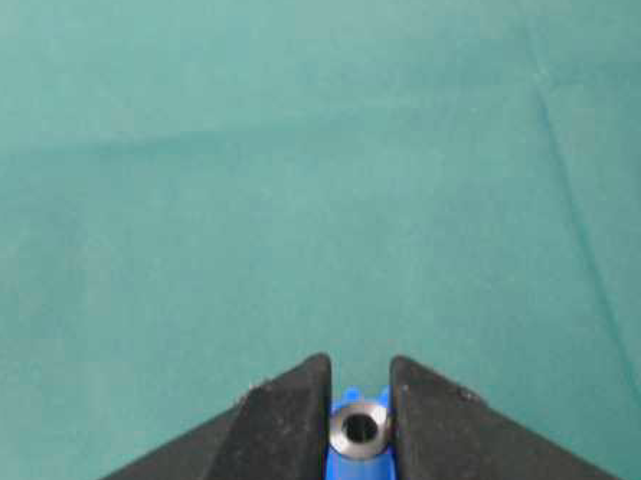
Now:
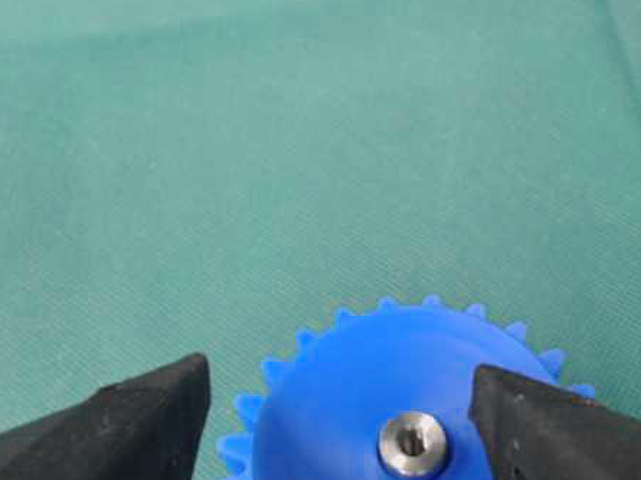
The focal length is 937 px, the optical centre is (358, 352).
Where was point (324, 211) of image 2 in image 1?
[304, 304]
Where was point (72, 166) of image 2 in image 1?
[86, 260]
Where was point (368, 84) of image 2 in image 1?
[344, 193]
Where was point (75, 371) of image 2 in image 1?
[86, 440]
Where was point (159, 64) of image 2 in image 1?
[163, 170]
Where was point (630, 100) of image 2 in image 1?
[568, 213]
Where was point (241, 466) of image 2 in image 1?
out of view
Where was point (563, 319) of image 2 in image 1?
[505, 404]
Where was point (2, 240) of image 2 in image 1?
[24, 323]
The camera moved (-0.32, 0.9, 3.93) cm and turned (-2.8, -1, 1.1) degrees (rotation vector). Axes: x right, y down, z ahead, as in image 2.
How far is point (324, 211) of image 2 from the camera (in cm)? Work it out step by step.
Same point in image 1: (304, 304)
Lens distortion: small
Corrected for the turn = (304, 304) rotated by (2.8, 1, -1.1) degrees = (319, 259)
Disparity in y = 259 − 211 = 48 px
Pixels from centre = 259 − 352 = -93 px
Depth = (focal length × move down − pixels from centre × move ahead) / disparity = (937 × 0.9 − (-93) × 3.93) / 48 = (843.3 − (-365.49)) / 48 = 1208.79 / 48 = 25.2 cm
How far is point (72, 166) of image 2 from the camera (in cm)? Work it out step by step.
Same point in image 1: (86, 260)
Lens distortion: small
Corrected for the turn = (86, 260) rotated by (2.8, 1, -1.1) degrees = (100, 219)
Disparity in y = 219 − 166 = 53 px
Pixels from centre = 219 − 352 = -133 px
Depth = (focal length × move down − pixels from centre × move ahead) / disparity = (937 × 0.9 − (-133) × 3.93) / 53 = (843.3 − (-522.69)) / 53 = 1365.99 / 53 = 25.8 cm
